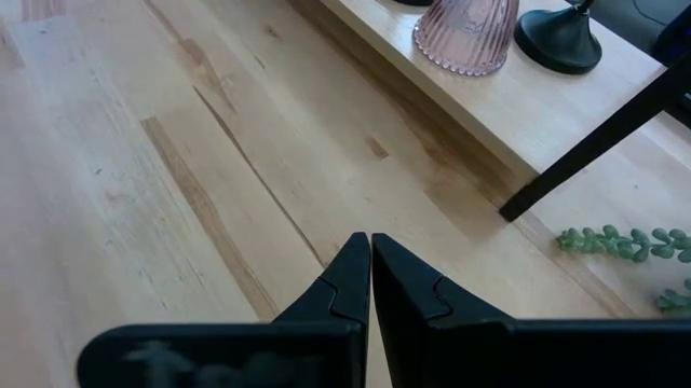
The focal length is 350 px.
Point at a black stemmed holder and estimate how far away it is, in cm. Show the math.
Position in the image: (553, 36)
Edges: (520, 47), (593, 35)
Size in pixels = √((593 − 520)² + (47 − 35)²) = 74 px
Actual size ≈ 5.2 cm
Distance from the camera = focal length × actual size / size in pixels = 350 × 5.2 / 74 = 24.6 cm
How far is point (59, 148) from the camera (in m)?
0.213
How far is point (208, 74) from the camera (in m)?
0.263
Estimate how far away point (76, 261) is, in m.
0.181
